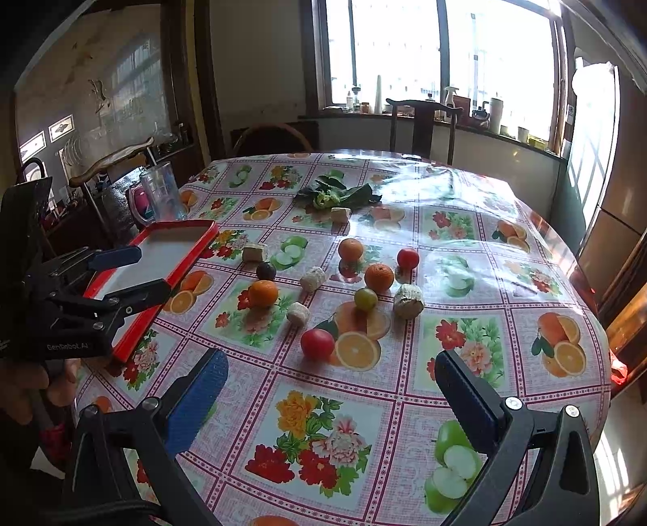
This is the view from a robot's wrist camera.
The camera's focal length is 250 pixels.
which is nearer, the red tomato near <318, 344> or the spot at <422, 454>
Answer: The spot at <422, 454>
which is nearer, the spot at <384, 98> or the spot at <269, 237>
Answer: The spot at <269, 237>
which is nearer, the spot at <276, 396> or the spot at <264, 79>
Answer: The spot at <276, 396>
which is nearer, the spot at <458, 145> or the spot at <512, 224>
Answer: The spot at <512, 224>
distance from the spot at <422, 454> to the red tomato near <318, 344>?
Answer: 0.141 meters
